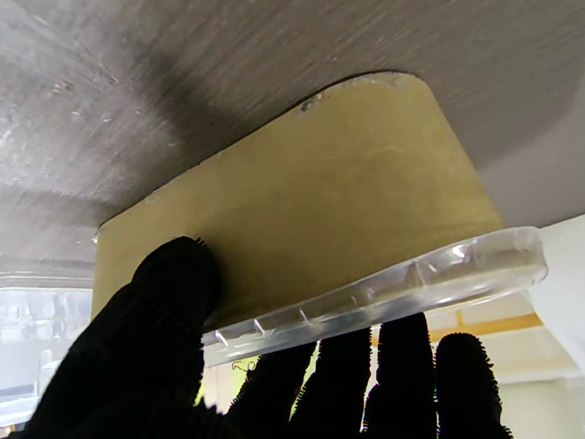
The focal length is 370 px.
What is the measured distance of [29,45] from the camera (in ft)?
0.22

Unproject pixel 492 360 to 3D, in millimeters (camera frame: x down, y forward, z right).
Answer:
(118, 313, 167)

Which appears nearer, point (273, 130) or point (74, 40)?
point (74, 40)

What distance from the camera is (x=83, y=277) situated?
0.20 meters

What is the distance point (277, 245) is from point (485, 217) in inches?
1.79

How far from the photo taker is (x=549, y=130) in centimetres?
14.2

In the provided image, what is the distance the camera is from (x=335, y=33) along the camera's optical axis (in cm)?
7.9

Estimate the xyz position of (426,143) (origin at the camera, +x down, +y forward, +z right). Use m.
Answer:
(-0.016, 0.081, 0.029)

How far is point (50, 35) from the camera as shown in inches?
2.62

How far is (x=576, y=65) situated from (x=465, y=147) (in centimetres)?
4.2

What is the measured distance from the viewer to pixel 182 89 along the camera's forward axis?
8.6 centimetres

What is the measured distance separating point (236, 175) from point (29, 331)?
0.17 metres

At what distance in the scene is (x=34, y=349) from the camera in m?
0.19

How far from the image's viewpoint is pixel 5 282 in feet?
0.61

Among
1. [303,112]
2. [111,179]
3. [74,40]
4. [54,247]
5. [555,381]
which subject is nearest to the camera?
[74,40]

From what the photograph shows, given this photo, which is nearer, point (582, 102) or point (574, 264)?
point (582, 102)

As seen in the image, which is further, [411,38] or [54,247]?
[54,247]

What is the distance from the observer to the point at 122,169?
0.11 m

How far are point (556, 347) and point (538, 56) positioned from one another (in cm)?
27.5

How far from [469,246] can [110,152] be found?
9.3cm

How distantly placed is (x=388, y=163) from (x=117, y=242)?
0.09m

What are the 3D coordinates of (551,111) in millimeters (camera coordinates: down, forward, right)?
(-36, 128, 87)

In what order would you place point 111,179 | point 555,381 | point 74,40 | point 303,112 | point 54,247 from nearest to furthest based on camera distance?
point 74,40 < point 303,112 < point 111,179 < point 54,247 < point 555,381
